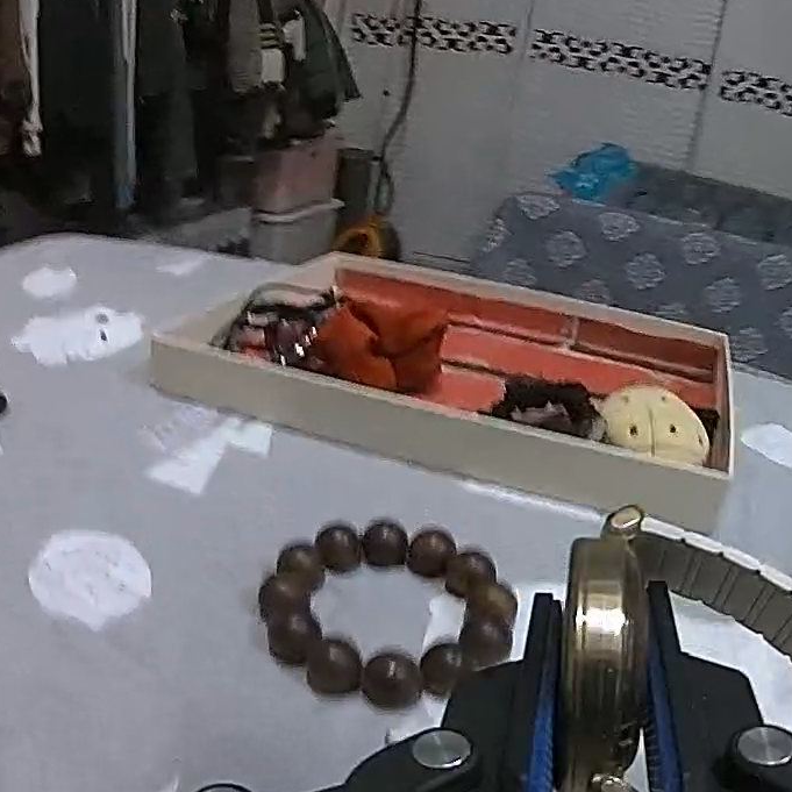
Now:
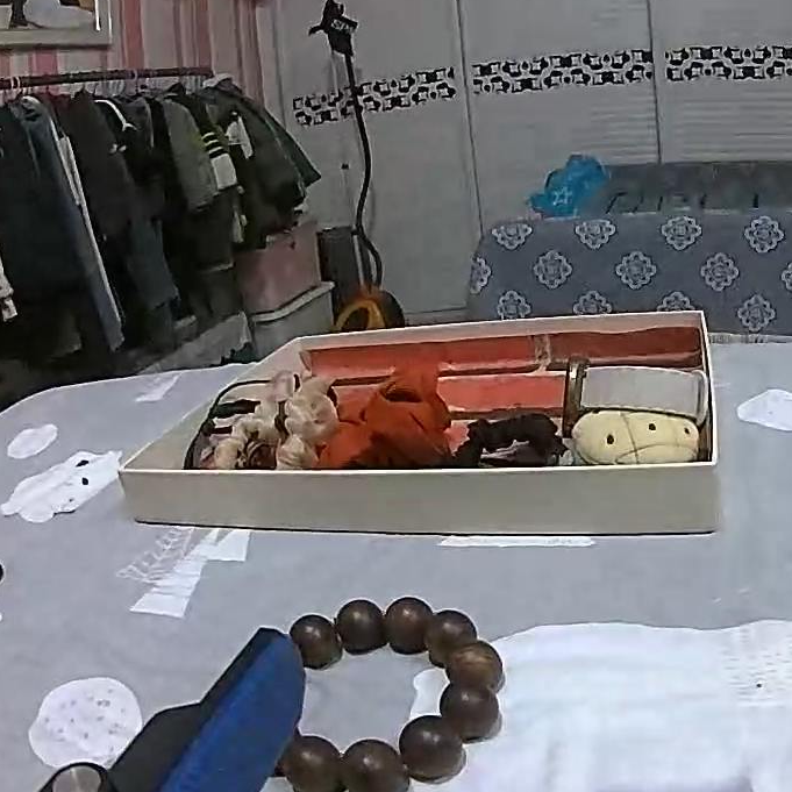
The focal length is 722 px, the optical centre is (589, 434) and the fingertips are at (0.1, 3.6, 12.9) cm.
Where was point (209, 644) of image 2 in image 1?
[227, 527]
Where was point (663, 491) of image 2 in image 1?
[672, 489]
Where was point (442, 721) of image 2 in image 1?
[462, 648]
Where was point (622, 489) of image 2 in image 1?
[637, 478]
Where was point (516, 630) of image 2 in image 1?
[525, 581]
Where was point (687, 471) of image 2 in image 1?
[698, 477]
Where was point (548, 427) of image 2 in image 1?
[585, 402]
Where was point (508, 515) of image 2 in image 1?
[529, 475]
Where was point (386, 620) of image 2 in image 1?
[412, 545]
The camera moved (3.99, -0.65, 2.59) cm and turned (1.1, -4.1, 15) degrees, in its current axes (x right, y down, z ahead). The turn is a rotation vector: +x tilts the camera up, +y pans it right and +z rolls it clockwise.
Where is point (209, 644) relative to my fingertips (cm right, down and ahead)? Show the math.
Match in image 1: (227, 527)
Lens distortion: too large to triangulate
Depth by eye: about 26.2 cm
Right of the camera: about -15.9 cm
Down from the camera: about 8.8 cm
From the fingertips = (right, down, depth) - fingertips = (-15.9, 8.8, 26.2) - (0.1, 3.6, 12.9) = (-16.0, 5.2, 13.3) cm
Between the fingers? no
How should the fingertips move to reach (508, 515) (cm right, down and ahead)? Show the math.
Match in image 1: (529, 475)
Lens distortion: small
Without the rotation = (529, 475) rotated by (-1.1, 4.1, -15) degrees = (595, 496)
Shift in x = 595 - 508 = 87 px
Pixels from centre = 595 - 589 = 6 px
Depth = (focal length * move right - pixels from centre * move ahead) / shift = (722 * 3.99 - 6 * 2.59) / 87 = (2880.78 - 15.54) / 87 = 2865.24 / 87 = 32.9 cm
Right of the camera = (x - centre x) * depth / focal length = (508 - 589) * 32.9 / 722 = -3.7 cm
Down from the camera = (y - centre y) * depth / focal length = (515 - 434) * 32.9 / 722 = 3.7 cm
From the fingertips = (right, down, depth) - fingertips = (-3.7, 3.7, 32.9) - (0.1, 3.6, 12.9) = (-3.8, 0.1, 20.0) cm
Between the fingers? no
